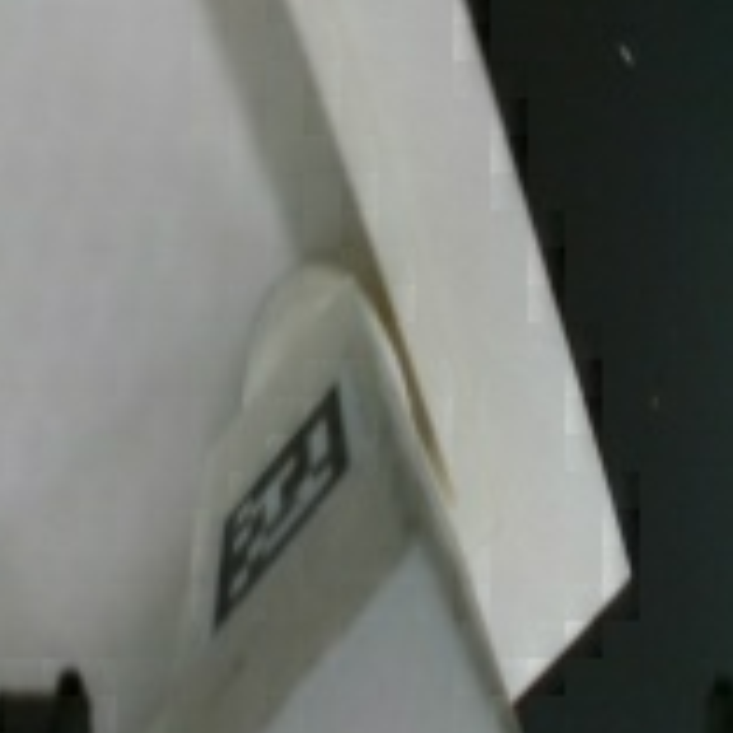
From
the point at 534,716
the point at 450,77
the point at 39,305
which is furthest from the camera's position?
the point at 534,716

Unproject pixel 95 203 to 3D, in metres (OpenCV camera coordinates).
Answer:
(-0.058, -0.020, 0.156)

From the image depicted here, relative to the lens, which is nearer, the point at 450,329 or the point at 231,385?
the point at 450,329

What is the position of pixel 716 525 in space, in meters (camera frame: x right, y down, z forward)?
(0.085, 0.022, 0.182)

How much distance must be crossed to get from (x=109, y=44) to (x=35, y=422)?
49mm

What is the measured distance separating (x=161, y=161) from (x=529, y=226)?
0.252 ft

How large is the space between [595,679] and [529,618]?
0.150 feet

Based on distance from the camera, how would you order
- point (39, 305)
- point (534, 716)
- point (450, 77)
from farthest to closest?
point (534, 716), point (39, 305), point (450, 77)

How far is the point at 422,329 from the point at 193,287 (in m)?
0.05

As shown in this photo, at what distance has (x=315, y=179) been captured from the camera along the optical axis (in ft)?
0.52

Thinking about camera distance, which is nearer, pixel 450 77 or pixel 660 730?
pixel 450 77

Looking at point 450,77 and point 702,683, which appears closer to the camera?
point 450,77

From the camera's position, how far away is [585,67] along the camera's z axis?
165mm

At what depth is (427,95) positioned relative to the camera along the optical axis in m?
0.13

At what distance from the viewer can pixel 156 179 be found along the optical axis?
15.6 cm

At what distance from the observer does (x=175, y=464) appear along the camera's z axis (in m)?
0.16

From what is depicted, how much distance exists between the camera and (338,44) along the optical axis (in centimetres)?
13.0

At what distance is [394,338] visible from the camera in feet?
0.48

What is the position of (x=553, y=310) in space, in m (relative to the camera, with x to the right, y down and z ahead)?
(0.035, -0.006, 0.141)

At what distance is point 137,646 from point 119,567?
0.038 feet

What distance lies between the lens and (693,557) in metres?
0.18

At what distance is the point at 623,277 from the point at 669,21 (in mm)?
33

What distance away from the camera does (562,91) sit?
0.17 metres
